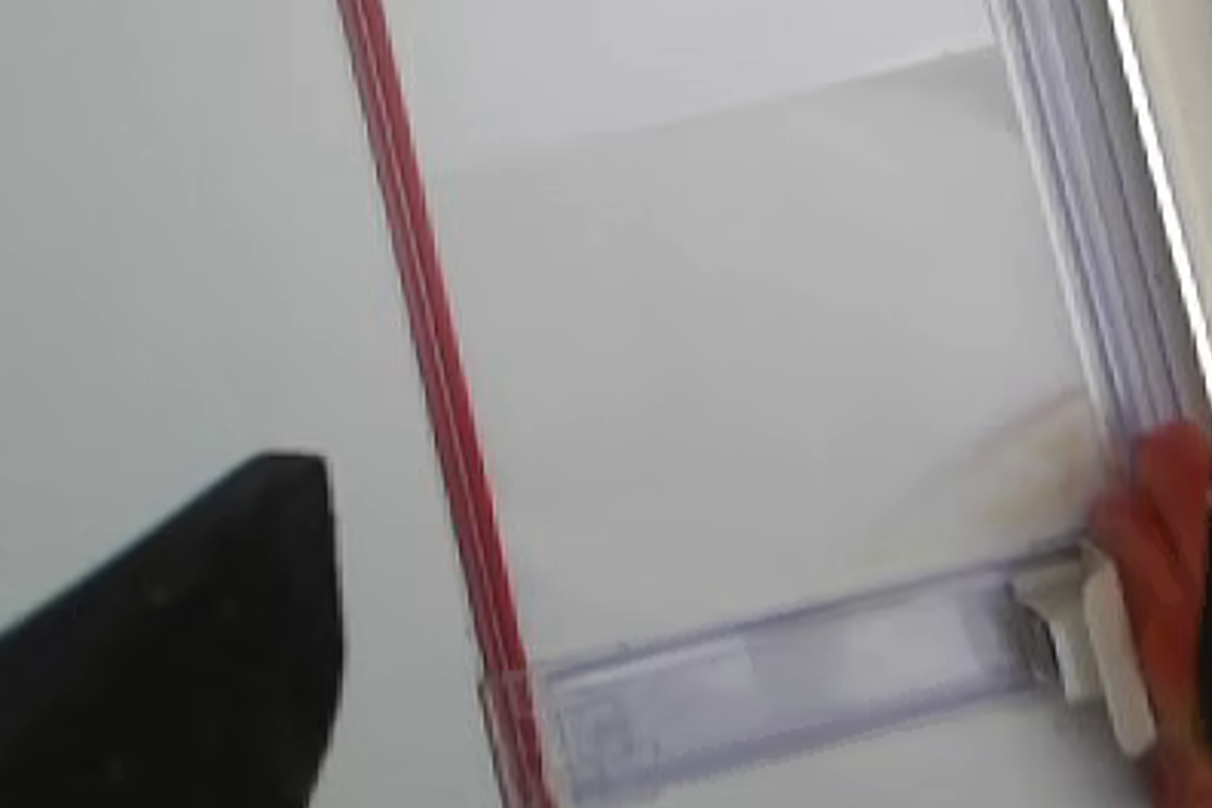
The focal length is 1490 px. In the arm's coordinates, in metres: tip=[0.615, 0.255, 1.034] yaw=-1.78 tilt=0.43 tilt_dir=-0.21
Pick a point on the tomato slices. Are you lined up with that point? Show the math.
Tomato slices: at (1170, 616)
Spot straight below the gripper: (758, 379)
Error right in the image ≈ 0.085 m
Error up in the image ≈ -0.046 m
Image right, in the arm's axes = (cos(yaw), sin(yaw)) = (cos(-1.78), sin(-1.78)) = (-0.208, -0.978)
Image up, in the arm's axes = (-sin(yaw), cos(yaw)) = (0.978, -0.208)
Move = error right · image right + error up · image up = 0.085 · (-0.208, -0.978) + (-0.046) · (0.978, -0.208) = (-0.063, -0.074) m
Target = tip + move = (0.615, 0.255) + (-0.063, -0.074) = (0.552, 0.181) m
Distance to move = √((-0.063)² + (-0.074)²) = 0.097 m
Lined up (within 0.02 m)? 0.097 ≥ 0.02, so no
